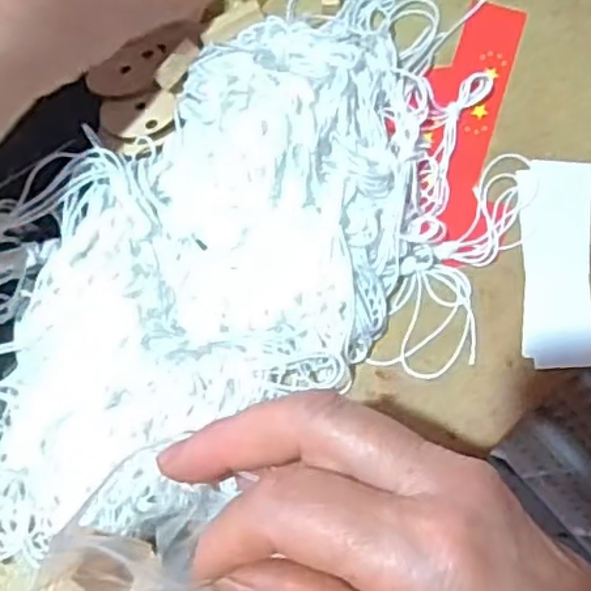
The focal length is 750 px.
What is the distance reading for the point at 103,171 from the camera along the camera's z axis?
31.3 cm

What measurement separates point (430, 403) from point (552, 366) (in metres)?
0.053

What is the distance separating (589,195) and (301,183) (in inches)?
5.07

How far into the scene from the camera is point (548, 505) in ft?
3.235

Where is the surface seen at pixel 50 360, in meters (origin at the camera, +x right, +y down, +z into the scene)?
(-0.090, 0.025, 0.293)

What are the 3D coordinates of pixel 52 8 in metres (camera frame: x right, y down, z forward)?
(-0.079, -0.096, 0.272)

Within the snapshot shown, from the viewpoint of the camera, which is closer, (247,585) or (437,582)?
(437,582)

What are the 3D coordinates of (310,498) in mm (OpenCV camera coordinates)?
(4, 50, 183)

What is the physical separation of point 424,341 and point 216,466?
0.127 meters

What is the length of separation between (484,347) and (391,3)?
0.550 ft

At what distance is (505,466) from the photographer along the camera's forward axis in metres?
1.035

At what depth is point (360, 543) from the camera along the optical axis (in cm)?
17.6

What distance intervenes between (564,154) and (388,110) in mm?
82

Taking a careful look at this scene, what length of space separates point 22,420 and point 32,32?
139 mm

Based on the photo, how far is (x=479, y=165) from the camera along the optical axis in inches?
13.03

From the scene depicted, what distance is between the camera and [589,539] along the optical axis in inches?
36.47

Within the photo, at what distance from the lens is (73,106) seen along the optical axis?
1.155 ft

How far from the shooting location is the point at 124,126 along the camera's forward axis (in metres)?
0.331

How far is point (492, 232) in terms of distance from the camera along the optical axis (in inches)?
12.45
